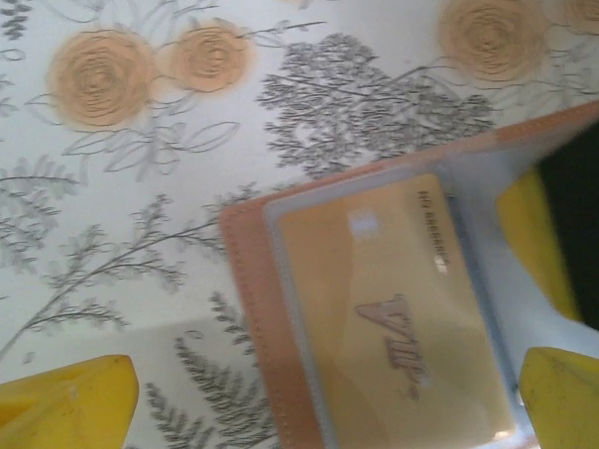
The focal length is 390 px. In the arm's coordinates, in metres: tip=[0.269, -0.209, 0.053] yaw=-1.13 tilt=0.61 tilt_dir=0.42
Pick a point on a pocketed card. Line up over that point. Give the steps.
Pocketed card: at (411, 392)
Where the gripper would land: (326, 349)
Gap right in the picture ≈ 0.028 m
Gap up in the picture ≈ -0.014 m
Picture right, in the arm's axes = (cos(yaw), sin(yaw)) = (cos(-1.13), sin(-1.13)) = (0.427, -0.904)
Picture up, in the arm's axes = (-sin(yaw), cos(yaw)) = (0.904, 0.427)
Move = gap right * picture right + gap up * picture up = 0.028 * (0.427, -0.904) + (-0.014) * (0.904, 0.427) = (-0.001, -0.031) m
New position = tip + move = (0.269, -0.209) + (-0.001, -0.031) = (0.268, -0.240) m
Length of the move = sqrt((-0.001)^2 + (-0.031)^2) = 0.031 m
Lined up already (within 0.02 m)? 0.031 >= 0.02, so no
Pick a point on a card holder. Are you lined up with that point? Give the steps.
Card holder: at (389, 370)
Where the gripper would land: (326, 349)
Gap right in the picture ≈ 0.020 m
Gap up in the picture ≈ -0.007 m
Picture right, in the arm's axes = (cos(yaw), sin(yaw)) = (cos(-1.13), sin(-1.13)) = (0.427, -0.904)
Picture up, in the arm's axes = (-sin(yaw), cos(yaw)) = (0.904, 0.427)
Move = gap right * picture right + gap up * picture up = 0.020 * (0.427, -0.904) + (-0.007) * (0.904, 0.427) = (0.002, -0.021) m
New position = tip + move = (0.269, -0.209) + (0.002, -0.021) = (0.271, -0.230) m
Length of the move = sqrt(0.002^2 + (-0.021)^2) = 0.021 m
Lined up (within 0.02 m)? 0.021 >= 0.02, so no
